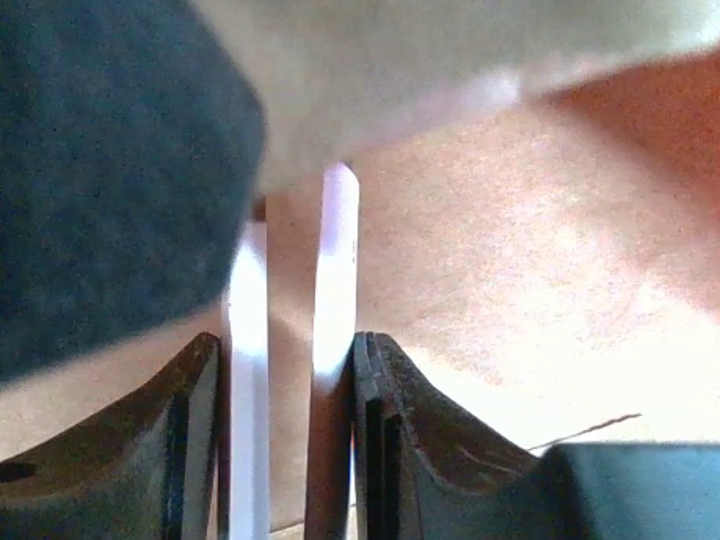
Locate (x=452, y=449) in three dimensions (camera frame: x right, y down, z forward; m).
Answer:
(0.011, 0.022, 0.083)

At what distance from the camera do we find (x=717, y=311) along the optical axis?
22.9 centimetres

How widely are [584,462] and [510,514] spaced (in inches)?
0.43

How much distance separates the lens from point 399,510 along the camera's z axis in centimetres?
8.3

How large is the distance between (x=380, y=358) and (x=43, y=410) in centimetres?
12.0

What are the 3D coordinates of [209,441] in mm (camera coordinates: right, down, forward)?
(-28, 32, 124)

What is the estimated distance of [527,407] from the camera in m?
0.228

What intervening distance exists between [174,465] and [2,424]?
0.407 ft

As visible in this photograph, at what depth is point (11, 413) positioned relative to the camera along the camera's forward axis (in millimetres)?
192

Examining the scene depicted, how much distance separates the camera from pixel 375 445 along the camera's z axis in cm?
10.6

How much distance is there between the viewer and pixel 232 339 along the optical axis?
0.445 feet

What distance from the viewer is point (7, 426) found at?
19.2cm

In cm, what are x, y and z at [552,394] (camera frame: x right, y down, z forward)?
(6.3, 4.1, 22.8)

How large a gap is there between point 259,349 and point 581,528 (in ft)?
0.348

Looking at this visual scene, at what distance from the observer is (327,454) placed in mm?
130

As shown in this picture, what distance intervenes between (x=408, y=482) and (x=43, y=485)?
0.126 ft

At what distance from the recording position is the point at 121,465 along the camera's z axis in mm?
74
